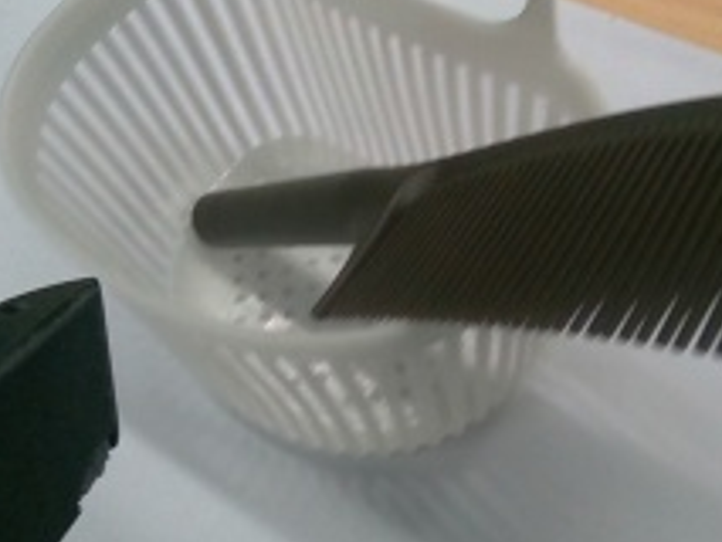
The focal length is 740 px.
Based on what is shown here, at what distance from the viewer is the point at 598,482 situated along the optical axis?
0.652 ft

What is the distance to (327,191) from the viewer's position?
0.180 m

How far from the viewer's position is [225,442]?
0.224 meters

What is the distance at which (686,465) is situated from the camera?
196mm

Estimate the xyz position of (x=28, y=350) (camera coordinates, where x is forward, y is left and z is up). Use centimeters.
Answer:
(7.6, 3.4, -0.8)

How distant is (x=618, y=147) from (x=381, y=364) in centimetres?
5.9

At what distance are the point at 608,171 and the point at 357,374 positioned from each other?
63 mm

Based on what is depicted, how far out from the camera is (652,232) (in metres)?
0.103

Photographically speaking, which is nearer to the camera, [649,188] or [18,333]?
[18,333]

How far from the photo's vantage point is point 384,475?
21.1 cm

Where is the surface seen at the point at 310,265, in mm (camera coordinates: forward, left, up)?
(245, 16, 2)

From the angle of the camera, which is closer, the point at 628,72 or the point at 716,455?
the point at 716,455

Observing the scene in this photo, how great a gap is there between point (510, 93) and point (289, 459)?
121mm

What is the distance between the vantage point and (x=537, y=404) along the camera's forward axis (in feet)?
0.696

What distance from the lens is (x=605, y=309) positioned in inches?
3.89

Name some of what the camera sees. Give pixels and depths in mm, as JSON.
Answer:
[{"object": "basket", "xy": [272, 353], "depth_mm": 138}]

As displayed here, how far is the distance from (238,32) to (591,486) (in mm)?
165

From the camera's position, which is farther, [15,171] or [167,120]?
[167,120]
